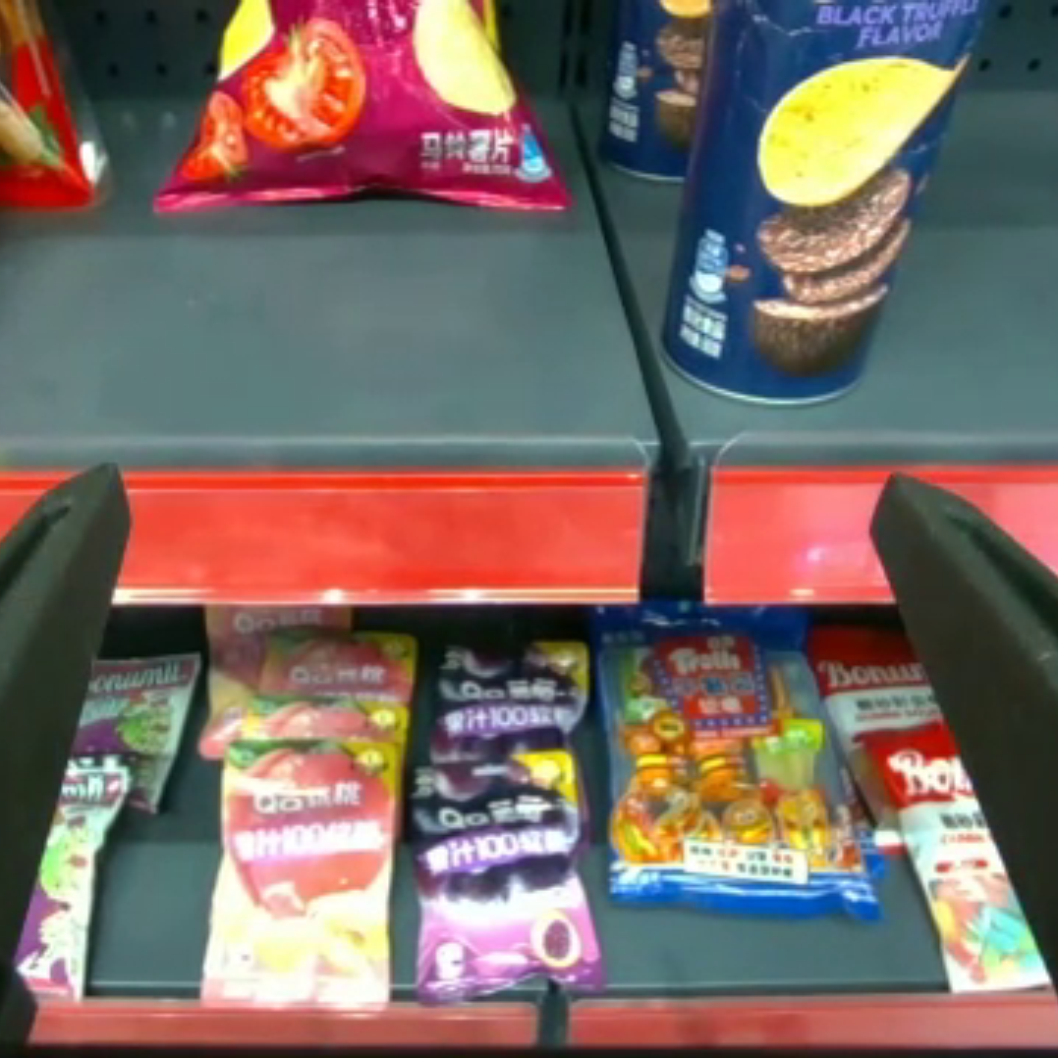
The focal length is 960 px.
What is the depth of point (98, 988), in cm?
58.0
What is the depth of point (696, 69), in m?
0.38
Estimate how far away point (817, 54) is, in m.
0.23
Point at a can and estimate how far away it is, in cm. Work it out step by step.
Position in the image: (826, 101)
Opposite edges: (690, 173), (914, 208)
Size in the image = sqrt((914 - 690)^2 + (208 - 173)^2) = 227 px
True size ≈ 5.9 cm
Depth = focal length * true size / size in the image = 960 * 5.9 / 227 = 25.0 cm
